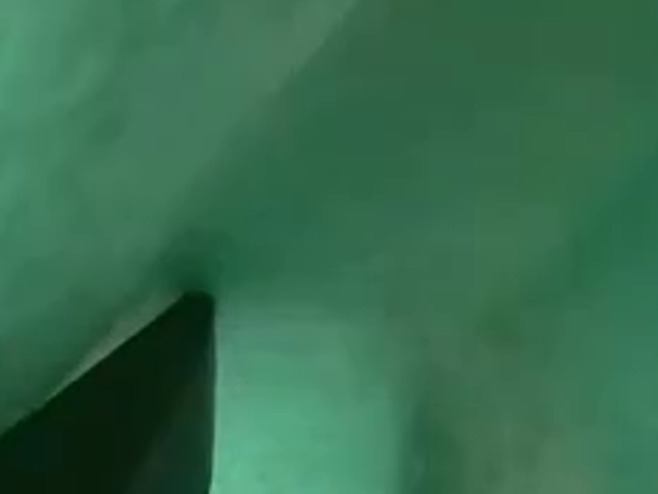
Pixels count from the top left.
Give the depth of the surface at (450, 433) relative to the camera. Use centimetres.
~9.7cm.

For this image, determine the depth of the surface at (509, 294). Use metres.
~0.094m.

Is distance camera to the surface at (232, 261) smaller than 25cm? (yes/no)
Yes.

